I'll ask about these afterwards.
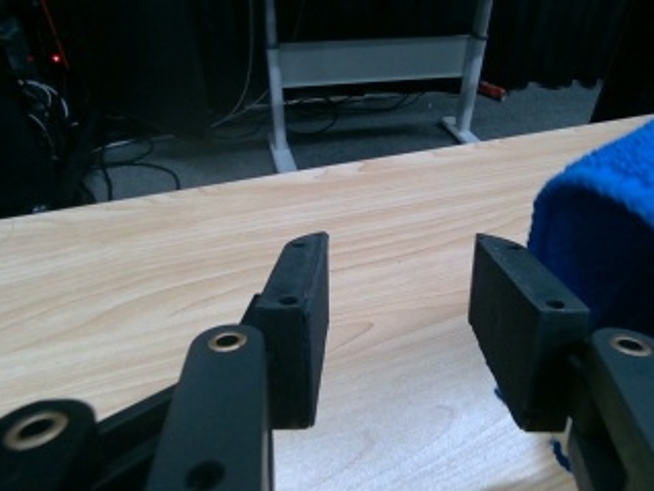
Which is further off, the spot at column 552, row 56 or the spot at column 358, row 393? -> The spot at column 552, row 56
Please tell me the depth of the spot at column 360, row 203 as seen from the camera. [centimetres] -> 33.8 centimetres
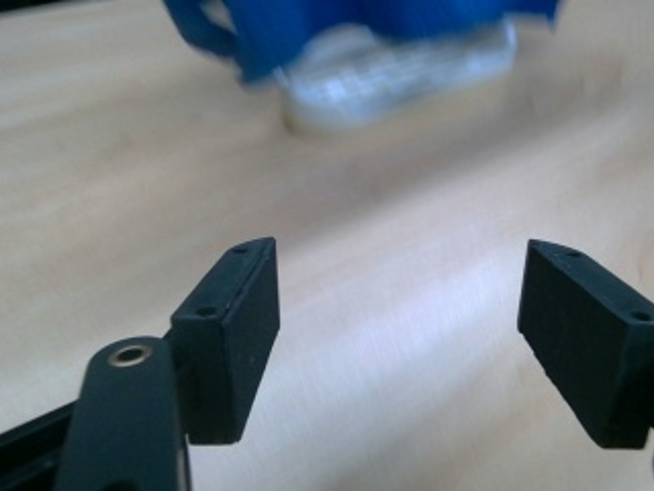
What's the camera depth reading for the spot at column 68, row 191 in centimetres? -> 22.3 centimetres
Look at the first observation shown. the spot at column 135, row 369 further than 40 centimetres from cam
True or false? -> False
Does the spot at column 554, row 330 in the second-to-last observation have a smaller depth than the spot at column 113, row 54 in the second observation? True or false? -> True
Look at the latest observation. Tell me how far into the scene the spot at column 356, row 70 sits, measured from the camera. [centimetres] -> 25.7 centimetres
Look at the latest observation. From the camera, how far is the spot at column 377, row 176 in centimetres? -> 23.1 centimetres
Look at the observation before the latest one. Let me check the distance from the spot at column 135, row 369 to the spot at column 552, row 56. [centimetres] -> 238.7 centimetres
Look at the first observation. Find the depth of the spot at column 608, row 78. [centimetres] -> 124.3 centimetres
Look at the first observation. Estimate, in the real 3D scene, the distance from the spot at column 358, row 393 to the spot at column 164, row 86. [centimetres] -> 143.0 centimetres
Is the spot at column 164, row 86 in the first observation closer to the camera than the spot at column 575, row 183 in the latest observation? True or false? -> False
